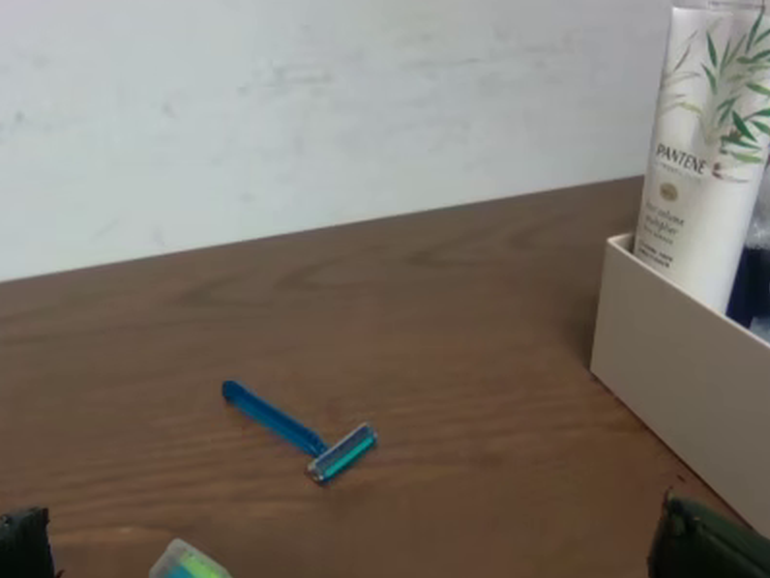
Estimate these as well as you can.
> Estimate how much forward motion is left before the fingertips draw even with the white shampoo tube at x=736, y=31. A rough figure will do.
8 inches
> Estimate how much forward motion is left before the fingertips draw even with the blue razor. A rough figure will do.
8 inches
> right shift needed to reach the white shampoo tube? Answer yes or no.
yes
